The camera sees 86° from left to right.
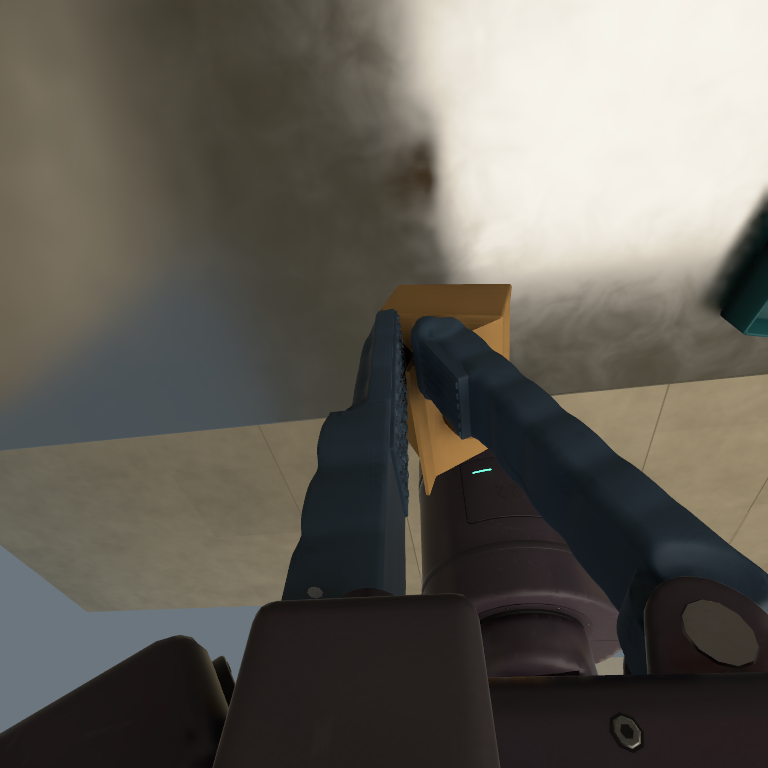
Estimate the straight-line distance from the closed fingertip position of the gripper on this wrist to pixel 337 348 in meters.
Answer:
0.403

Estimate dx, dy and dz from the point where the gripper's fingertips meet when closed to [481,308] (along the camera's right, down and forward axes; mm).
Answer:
(42, -18, 14)

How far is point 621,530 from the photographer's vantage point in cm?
9.3

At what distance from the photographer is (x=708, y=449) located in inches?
75.60

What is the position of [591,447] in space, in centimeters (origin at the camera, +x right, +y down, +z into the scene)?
(5.5, 1.7, 11.0)

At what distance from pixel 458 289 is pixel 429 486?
11.4 cm

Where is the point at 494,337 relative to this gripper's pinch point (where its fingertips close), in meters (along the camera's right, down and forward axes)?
(0.047, -0.002, 0.008)

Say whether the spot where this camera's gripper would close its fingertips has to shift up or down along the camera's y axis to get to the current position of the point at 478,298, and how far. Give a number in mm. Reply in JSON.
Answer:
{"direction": "up", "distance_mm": 25}

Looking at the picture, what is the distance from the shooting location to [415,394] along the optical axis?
19.4 centimetres

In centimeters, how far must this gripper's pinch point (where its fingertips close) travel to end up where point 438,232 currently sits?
33.4

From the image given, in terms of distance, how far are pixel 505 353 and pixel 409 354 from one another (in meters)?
0.064

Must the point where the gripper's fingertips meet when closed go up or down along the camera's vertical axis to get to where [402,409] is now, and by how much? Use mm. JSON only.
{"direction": "down", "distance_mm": 31}

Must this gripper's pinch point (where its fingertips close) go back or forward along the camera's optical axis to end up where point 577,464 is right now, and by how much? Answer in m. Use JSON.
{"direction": "back", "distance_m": 0.095}

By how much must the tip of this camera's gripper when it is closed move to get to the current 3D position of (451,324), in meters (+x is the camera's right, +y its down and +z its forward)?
(0.018, -0.003, -0.032)

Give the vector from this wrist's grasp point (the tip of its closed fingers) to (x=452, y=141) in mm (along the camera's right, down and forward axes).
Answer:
(62, -234, 231)

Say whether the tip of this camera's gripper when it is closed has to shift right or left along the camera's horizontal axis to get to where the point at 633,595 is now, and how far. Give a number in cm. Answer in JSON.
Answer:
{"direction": "right", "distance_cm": 4.3}

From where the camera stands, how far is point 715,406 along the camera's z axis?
1765mm

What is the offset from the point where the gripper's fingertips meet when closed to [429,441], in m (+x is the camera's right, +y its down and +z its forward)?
(0.015, 0.053, 0.022)

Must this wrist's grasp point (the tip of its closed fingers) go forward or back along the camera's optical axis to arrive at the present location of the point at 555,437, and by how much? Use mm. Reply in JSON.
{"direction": "back", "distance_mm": 88}

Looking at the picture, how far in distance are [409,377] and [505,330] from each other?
73 millimetres
